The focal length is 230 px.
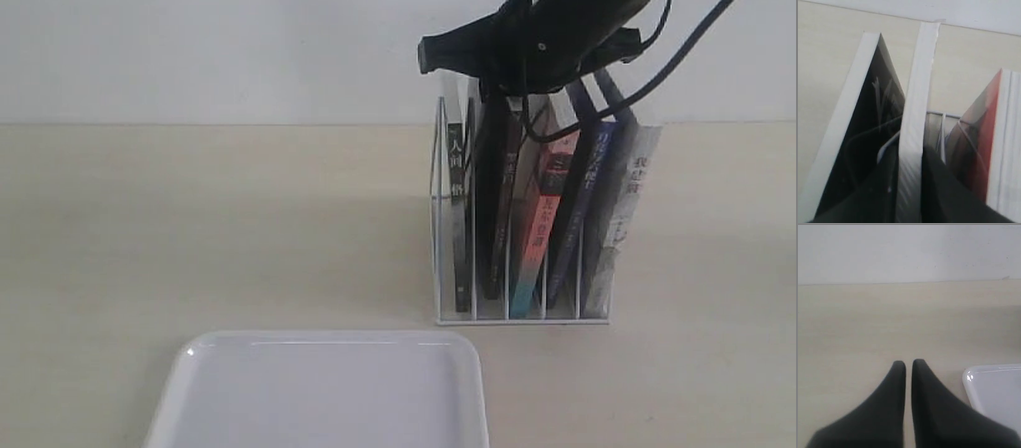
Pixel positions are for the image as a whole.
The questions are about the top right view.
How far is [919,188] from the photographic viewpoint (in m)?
0.099

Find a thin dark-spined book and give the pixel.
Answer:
[918,93]

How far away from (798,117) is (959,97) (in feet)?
0.792

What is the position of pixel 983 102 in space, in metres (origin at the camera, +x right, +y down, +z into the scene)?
(0.047, -0.006, 0.146)

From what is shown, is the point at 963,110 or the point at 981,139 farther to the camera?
the point at 963,110

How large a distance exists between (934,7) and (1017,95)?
29.3 cm

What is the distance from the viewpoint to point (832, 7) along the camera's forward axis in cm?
41.5

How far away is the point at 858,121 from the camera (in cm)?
12.4

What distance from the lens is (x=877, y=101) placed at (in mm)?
147

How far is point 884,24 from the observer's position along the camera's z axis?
393 millimetres

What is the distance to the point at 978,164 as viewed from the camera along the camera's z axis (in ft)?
0.408

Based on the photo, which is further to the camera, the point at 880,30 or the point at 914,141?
the point at 880,30

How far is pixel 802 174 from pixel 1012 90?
0.975ft

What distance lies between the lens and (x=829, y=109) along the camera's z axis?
346 mm

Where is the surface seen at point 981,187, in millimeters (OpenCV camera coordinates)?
(34, 36, 110)

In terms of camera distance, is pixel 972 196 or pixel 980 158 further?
pixel 980 158

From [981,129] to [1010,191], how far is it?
0.043m

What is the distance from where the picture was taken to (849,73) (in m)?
0.125

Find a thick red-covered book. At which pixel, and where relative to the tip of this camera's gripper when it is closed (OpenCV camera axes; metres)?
(1009,139), offset (0.046, -0.014, -0.014)
